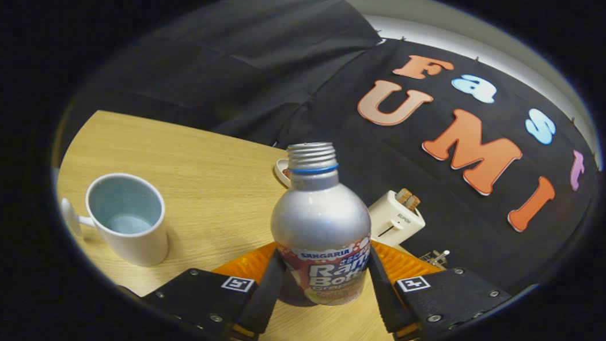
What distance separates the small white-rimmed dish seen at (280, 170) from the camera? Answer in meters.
0.549 m.
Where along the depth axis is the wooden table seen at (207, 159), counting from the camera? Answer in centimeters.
39.0 cm.
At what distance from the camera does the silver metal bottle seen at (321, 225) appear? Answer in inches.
3.6 in.
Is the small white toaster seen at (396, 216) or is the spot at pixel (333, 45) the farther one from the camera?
The spot at pixel (333, 45).
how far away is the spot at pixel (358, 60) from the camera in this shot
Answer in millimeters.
797 mm.
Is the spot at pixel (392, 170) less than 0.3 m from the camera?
No.
